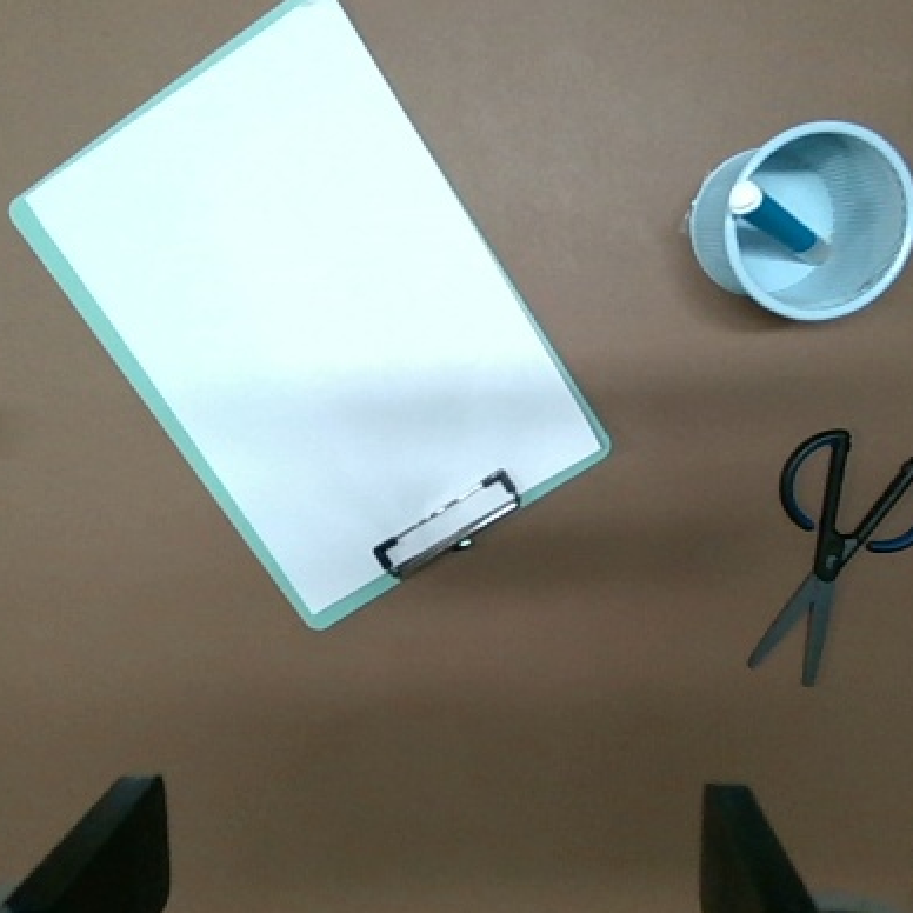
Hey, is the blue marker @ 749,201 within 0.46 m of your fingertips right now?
yes
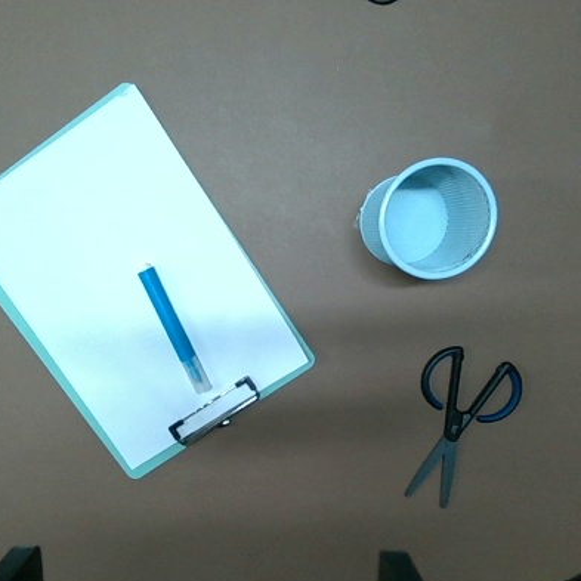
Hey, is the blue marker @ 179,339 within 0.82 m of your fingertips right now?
yes
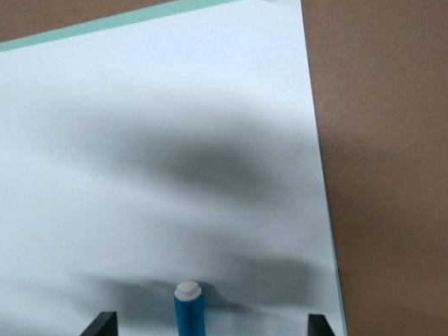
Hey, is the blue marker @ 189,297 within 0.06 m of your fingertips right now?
yes
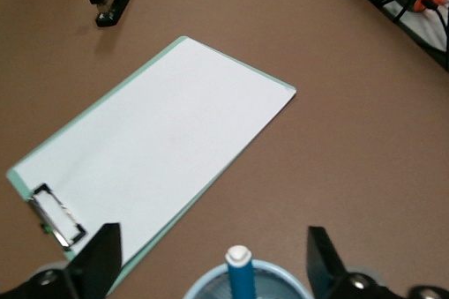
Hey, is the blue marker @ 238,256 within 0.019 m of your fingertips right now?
no
